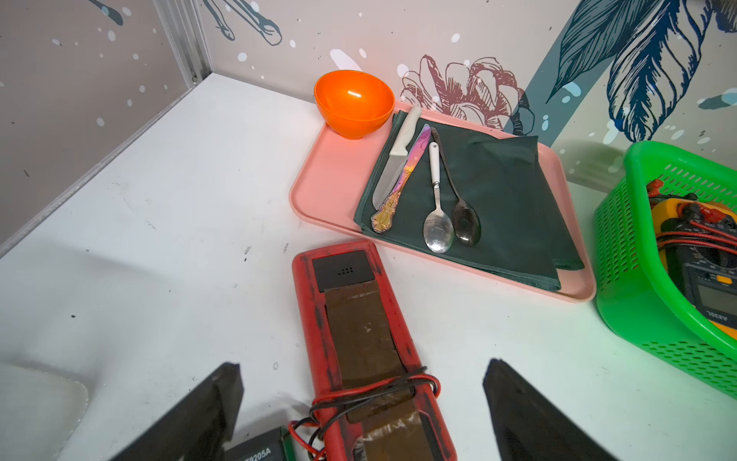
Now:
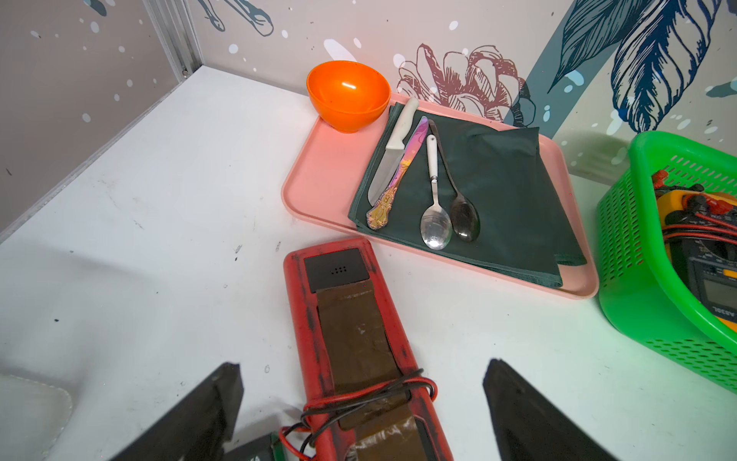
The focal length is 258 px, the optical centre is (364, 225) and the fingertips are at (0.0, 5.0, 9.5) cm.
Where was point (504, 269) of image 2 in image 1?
[505, 273]
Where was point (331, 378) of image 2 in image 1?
[338, 373]
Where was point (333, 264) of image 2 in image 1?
[340, 265]
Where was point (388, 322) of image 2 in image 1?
[393, 321]
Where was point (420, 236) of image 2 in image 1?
[423, 239]
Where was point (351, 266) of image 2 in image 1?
[357, 267]
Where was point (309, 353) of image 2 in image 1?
[317, 349]
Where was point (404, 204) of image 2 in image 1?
[407, 208]
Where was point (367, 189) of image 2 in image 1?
[372, 194]
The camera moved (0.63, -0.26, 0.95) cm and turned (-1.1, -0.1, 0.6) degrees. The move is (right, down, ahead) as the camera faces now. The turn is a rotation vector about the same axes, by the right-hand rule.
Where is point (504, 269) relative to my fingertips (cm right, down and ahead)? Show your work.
Match in image 1: (505, 273)
Lens distortion: small
Corrected for the turn = (505, 273) rotated by (1.1, 0.1, -0.6) degrees = (506, 266)
Parallax in y = 266 − 269 = -3 px, too small to triangulate
Estimated depth ≈ 28.4 cm
Right of the camera ≈ 15.5 cm
Down from the camera ≈ 4.6 cm
Offset = (right, down, depth) − fingertips = (15.5, 4.6, 28.4) − (0.0, 5.0, 9.5) = (15.5, -0.4, 18.9) cm
Between the fingers? no
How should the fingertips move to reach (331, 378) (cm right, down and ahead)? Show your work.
Match in image 1: (338, 373)
Lens distortion: small, but non-square pixels can throw off triangulation
Estimated depth ≈ 18.3 cm
Right of the camera ≈ -2.4 cm
Down from the camera ≈ 10.2 cm
Offset = (right, down, depth) − fingertips = (-2.4, 10.2, 18.3) − (0.0, 5.0, 9.5) = (-2.4, 5.2, 8.8) cm
Between the fingers? no
